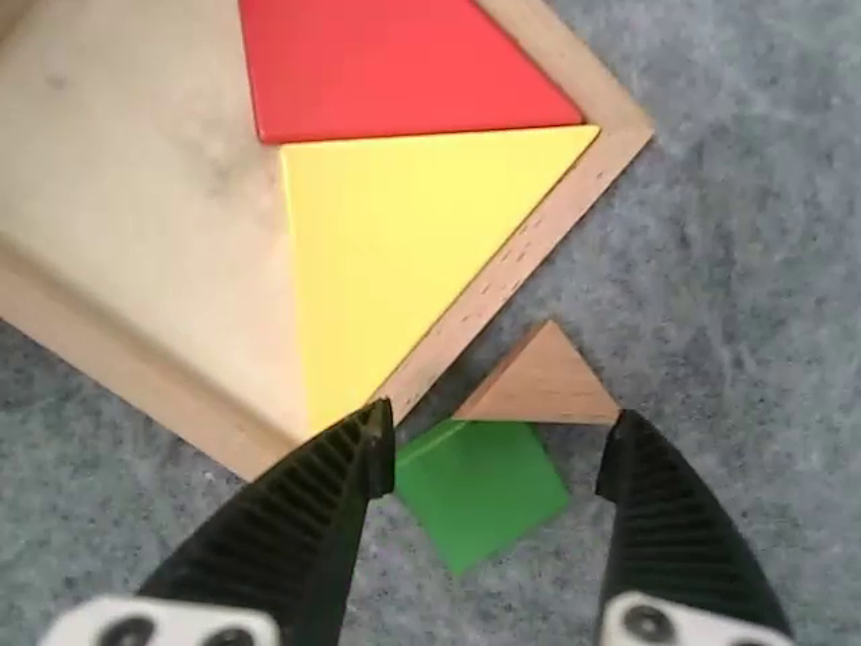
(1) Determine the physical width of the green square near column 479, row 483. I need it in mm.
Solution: Around 34 mm
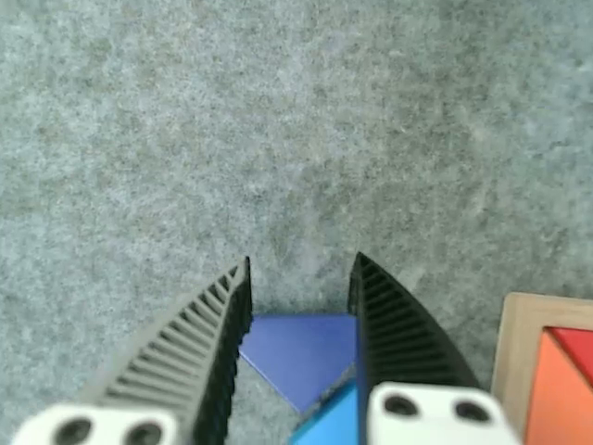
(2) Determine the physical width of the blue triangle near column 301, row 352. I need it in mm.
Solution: Around 31 mm
